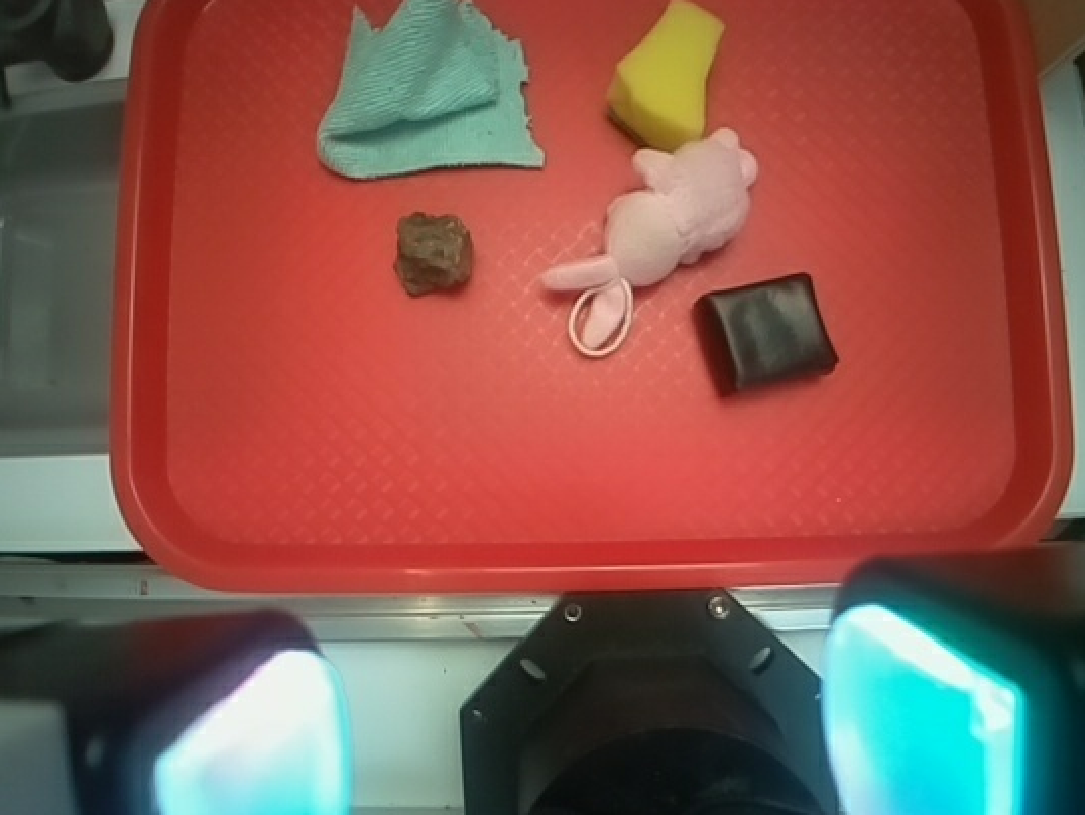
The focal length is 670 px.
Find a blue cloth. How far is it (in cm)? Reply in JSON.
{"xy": [428, 93], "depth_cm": 27.7}
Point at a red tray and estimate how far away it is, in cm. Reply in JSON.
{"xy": [583, 515], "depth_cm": 28.3}
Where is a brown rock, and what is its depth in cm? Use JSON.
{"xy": [434, 253], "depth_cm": 26.7}
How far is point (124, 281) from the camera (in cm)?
26.9
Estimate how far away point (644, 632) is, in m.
0.27
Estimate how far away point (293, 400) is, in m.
0.28
